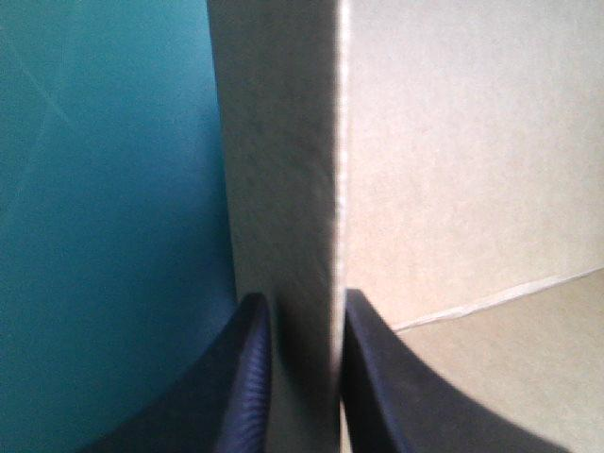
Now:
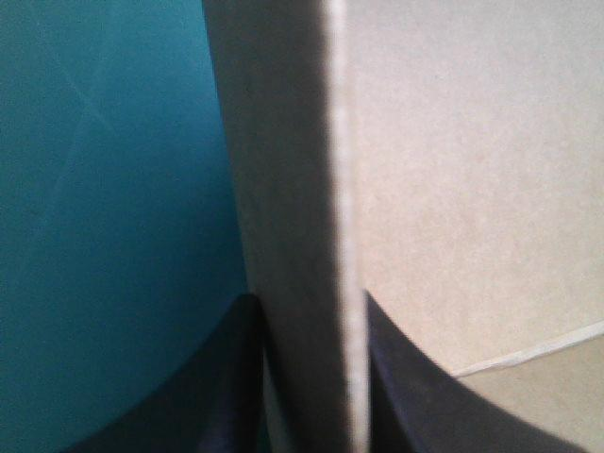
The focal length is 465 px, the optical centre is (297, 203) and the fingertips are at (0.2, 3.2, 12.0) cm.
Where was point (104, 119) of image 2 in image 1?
[68, 118]
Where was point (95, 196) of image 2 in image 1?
[62, 193]
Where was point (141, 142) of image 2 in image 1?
[109, 139]
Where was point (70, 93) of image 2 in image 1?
[32, 93]
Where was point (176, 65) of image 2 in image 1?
[148, 62]
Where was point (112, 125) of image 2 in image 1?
[78, 123]
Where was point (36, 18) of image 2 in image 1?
out of view
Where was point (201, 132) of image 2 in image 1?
[178, 128]
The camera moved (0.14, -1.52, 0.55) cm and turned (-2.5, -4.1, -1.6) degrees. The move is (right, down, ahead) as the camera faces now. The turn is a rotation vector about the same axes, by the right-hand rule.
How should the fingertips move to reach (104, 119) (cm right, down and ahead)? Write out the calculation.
Match in image 1: (68, 118)
Lens distortion: small
Corrected for the turn = (68, 118) rotated by (2.5, 4.1, 1.6) degrees = (109, 94)
Shift in y = 94 - 119 = -25 px
Pixels from centre = 94 - 203 = -109 px
Depth = (focal length · move down - pixels from centre · move ahead) / shift = (465 · (-1.52) - (-109) · 0.55) / (-25) = (-706.8 - (-59.95)) / (-25) = -646.85 / (-25) = 25.9 cm
Right of the camera = (x - centre x) · depth / focal length = (104 - 297) · 25.9 / 465 = -10.7 cm
Down from the camera = (y - centre y) · depth / focal length = (119 - 203) · 25.9 / 465 = -4.7 cm
From the fingertips = (right, down, depth) - fingertips = (-10.7, -4.7, 25.9) - (0.2, 3.2, 12.0) = (-10.9, -7.9, 13.9) cm
Between the fingers? no
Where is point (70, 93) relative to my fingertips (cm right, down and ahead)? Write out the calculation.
Match in image 1: (32, 93)
Lens distortion: small
Corrected for the turn = (32, 93) rotated by (2.5, 4.1, 1.6) degrees = (75, 69)
Shift in y = 69 - 93 = -24 px
Pixels from centre = 69 - 203 = -134 px
Depth = (focal length · move down - pixels from centre · move ahead) / shift = (465 · (-1.52) - (-134) · 0.55) / (-24) = (-706.8 - (-73.7)) / (-24) = -633.1 / (-24) = 26.4 cm
Right of the camera ≈ -12.7 cm
Down from the camera ≈ -6.1 cm
From the fingertips = (right, down, depth) - fingertips = (-12.7, -6.1, 26.4) - (0.2, 3.2, 12.0) = (-12.9, -9.3, 14.4) cm
Between the fingers? no
